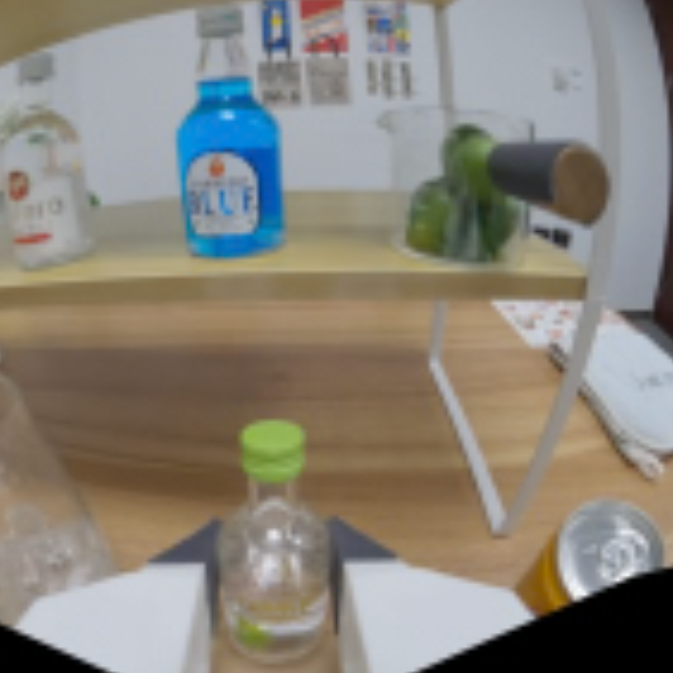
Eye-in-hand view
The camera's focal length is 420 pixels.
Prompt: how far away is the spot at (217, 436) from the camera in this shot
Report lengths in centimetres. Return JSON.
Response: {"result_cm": 29.1}

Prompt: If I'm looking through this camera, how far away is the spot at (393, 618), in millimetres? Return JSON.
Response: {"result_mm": 69}

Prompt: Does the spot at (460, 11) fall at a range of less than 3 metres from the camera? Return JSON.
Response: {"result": true}

